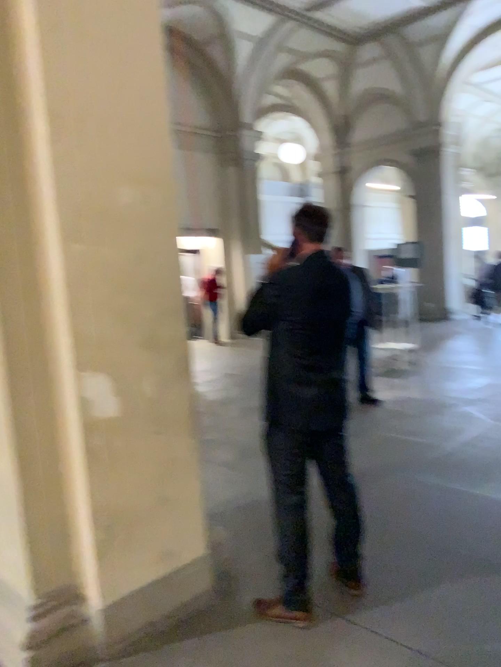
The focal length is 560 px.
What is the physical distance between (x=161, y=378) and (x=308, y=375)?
63 cm

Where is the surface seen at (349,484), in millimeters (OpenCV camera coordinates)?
(449, 702, 2545)

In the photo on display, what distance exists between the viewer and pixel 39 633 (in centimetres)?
215

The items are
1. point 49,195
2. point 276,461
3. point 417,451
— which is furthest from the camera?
point 417,451

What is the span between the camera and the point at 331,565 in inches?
108

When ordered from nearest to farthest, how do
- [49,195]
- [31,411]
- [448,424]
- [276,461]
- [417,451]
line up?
[49,195] → [31,411] → [276,461] → [417,451] → [448,424]

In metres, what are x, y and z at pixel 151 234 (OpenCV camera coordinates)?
(-0.42, -0.41, 2.35)

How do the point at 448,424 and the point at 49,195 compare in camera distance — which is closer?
the point at 49,195

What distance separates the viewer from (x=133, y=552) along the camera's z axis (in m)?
2.33

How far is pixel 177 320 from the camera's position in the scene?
2459 mm

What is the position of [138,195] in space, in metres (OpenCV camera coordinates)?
(-0.47, -0.57, 2.31)

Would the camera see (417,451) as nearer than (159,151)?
No

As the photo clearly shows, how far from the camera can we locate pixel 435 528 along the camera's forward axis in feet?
10.2

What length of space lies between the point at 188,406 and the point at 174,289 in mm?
540

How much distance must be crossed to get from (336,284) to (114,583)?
5.03 ft

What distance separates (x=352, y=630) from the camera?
2.29 m

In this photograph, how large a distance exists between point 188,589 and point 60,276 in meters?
1.52

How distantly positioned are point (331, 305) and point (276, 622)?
1373 millimetres

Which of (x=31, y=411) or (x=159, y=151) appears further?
(x=159, y=151)

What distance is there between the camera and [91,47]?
2.15 metres

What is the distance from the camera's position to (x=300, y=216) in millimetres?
2307

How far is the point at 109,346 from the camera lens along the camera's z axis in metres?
2.24

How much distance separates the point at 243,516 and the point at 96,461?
4.94 feet
